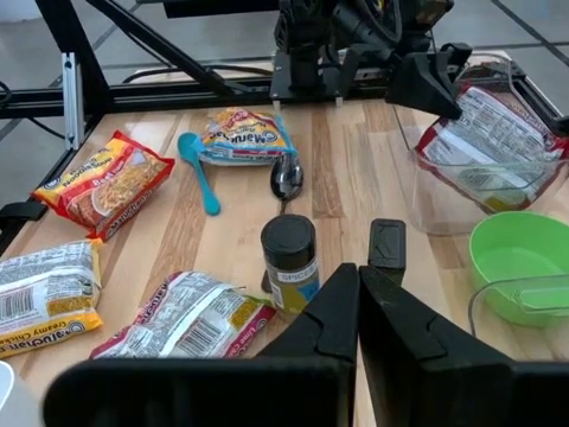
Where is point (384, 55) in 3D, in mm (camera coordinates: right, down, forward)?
(104, -164, 391)

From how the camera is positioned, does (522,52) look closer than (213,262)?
No

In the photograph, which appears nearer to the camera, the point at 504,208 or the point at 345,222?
the point at 504,208

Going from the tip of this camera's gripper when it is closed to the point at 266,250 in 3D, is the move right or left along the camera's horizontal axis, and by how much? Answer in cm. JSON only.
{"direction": "left", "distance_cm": 3.5}

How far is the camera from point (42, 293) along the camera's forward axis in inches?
14.94

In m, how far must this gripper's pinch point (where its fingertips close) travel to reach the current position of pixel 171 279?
0.32

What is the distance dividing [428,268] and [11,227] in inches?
20.09

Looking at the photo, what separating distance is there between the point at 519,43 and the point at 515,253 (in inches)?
131.42

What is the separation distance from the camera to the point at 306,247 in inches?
11.80

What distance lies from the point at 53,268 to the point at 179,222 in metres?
0.14

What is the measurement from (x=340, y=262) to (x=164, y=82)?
527 millimetres

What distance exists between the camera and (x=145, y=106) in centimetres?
70.8

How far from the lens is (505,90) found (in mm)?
629

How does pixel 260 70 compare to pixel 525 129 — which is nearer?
pixel 525 129

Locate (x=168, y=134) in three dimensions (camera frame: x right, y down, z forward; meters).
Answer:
(-0.185, -0.127, 0.645)

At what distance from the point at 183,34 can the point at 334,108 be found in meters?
3.33

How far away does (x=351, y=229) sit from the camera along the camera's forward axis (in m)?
0.45

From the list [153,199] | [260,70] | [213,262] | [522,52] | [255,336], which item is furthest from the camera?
[522,52]

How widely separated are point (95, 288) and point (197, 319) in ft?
0.45

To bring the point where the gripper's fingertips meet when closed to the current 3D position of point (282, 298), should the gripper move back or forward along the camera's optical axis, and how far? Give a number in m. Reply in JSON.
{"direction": "forward", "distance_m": 0.234}

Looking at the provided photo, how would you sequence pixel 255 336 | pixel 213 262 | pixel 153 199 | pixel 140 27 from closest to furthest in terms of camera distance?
pixel 255 336 → pixel 213 262 → pixel 153 199 → pixel 140 27

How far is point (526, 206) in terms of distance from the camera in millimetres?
387

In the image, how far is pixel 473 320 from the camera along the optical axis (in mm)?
344

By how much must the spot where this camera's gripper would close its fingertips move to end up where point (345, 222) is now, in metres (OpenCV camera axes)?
(0.052, -0.009, 0.351)

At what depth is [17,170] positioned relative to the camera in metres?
2.24

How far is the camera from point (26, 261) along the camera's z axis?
40.9 cm

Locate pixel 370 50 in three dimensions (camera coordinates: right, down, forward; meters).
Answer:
(0.085, -0.161, 0.374)
